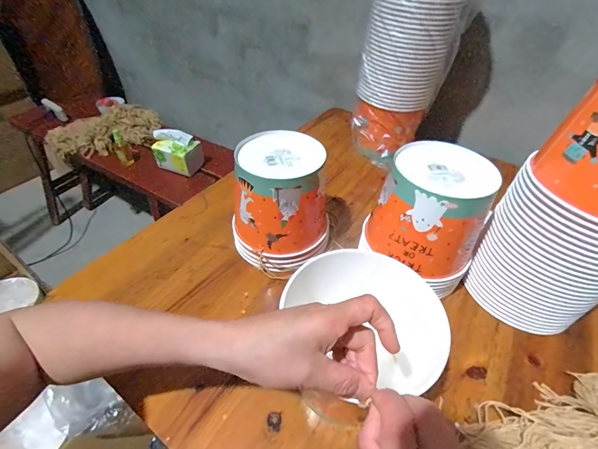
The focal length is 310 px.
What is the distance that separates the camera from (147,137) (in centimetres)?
117.1

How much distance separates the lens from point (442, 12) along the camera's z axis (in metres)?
0.543

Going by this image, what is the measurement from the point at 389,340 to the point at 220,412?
237 millimetres

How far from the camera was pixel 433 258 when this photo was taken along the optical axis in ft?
1.367

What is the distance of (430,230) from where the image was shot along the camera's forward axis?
392mm

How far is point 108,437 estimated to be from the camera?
544mm

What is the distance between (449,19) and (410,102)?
0.497 ft

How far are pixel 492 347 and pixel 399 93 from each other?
0.489 meters

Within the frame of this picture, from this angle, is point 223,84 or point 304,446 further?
point 223,84

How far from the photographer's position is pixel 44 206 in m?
1.606

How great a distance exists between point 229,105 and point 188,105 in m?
0.180

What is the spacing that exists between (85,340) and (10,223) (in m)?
1.899

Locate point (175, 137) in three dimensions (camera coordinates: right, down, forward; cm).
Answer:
(-39.9, -27.9, 101.3)

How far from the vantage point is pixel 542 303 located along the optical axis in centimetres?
42.0

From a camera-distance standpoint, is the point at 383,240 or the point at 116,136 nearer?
the point at 383,240

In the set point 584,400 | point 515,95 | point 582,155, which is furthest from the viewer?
point 515,95

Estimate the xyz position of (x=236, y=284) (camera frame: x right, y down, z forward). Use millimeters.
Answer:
(-99, 95, 498)

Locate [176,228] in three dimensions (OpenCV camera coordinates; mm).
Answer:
(-226, 8, 580)

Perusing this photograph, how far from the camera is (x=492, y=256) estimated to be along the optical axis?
0.454 meters

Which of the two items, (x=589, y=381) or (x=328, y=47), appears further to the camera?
(x=328, y=47)

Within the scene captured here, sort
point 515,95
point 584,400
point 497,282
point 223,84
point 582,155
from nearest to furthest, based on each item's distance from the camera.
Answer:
point 582,155
point 584,400
point 497,282
point 515,95
point 223,84

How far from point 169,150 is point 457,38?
817mm

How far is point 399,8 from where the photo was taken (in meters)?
0.544
